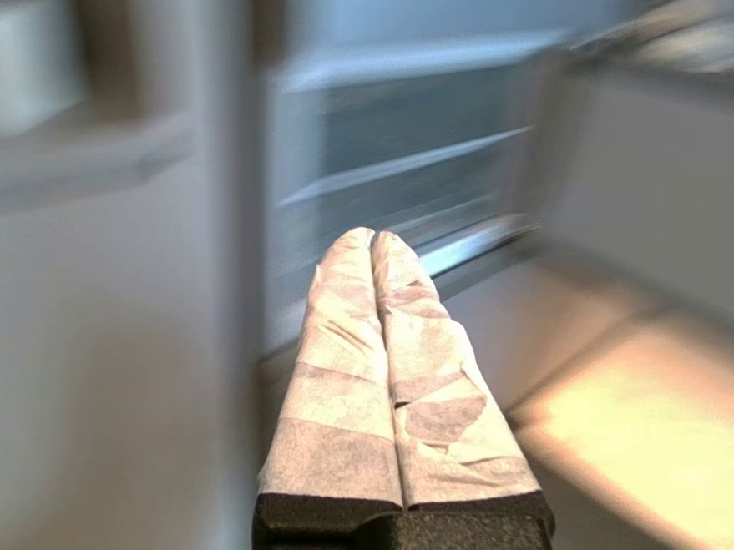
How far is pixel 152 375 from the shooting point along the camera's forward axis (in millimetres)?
612

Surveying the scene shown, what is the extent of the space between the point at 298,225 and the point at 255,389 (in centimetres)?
24.3

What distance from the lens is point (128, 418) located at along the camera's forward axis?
617 millimetres

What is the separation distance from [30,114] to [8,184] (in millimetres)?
76

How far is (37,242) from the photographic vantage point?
46.1 cm

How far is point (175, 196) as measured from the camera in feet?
1.729

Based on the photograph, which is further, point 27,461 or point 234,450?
point 234,450

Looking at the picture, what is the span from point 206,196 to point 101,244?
0.112 metres

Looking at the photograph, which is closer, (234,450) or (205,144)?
(205,144)

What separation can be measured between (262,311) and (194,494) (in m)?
0.299

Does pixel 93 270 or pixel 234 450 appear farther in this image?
pixel 234 450

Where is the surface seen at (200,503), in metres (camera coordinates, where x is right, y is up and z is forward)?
(-0.241, -0.329, 0.775)

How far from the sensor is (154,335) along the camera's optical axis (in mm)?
588

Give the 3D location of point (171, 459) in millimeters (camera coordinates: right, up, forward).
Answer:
(-255, -239, 695)

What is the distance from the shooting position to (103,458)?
62.0 centimetres

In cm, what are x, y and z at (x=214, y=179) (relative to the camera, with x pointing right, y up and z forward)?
(-15.5, 9.7, 54.4)

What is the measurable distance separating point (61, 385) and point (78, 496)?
172mm

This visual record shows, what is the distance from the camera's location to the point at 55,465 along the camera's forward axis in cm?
58.0

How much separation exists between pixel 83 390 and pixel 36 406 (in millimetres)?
47

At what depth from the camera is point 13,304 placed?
471 mm

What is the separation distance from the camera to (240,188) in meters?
0.569
